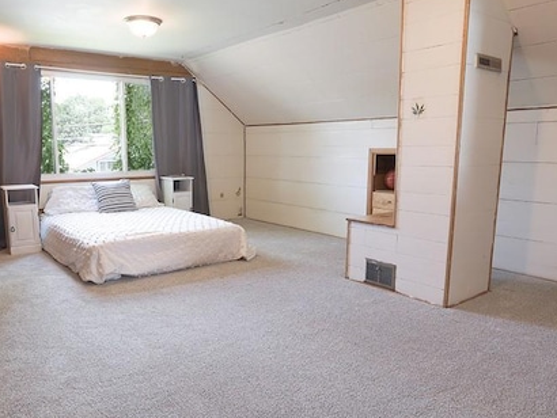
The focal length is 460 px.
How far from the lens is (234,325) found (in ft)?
9.71

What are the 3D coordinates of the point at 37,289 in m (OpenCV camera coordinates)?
(-1.93, 0.65, 3.66)

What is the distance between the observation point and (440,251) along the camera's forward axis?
328 centimetres

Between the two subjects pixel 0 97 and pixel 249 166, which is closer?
pixel 0 97

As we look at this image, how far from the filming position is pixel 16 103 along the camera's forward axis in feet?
17.1

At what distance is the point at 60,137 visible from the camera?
5.80m

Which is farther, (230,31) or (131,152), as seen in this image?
(131,152)

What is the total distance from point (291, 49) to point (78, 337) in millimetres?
3553

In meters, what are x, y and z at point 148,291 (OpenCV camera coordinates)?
(-1.03, 0.66, 3.65)

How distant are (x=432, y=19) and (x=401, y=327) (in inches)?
82.9

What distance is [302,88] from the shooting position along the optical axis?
5.49m

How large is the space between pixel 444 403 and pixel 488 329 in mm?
1041

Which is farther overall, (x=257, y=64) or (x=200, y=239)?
(x=257, y=64)

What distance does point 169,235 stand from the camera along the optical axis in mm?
4131

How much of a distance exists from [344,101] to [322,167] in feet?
3.25

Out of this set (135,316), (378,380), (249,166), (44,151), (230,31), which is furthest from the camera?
(249,166)

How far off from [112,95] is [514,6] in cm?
481

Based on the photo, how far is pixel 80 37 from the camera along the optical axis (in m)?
5.02

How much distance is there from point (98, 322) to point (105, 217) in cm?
219

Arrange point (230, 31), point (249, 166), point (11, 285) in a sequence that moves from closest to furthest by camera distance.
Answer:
1. point (11, 285)
2. point (230, 31)
3. point (249, 166)

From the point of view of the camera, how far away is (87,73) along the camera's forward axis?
5854 mm

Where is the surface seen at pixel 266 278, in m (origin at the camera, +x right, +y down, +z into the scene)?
(-0.10, 0.61, 3.97)

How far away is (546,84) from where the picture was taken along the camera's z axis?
380 centimetres
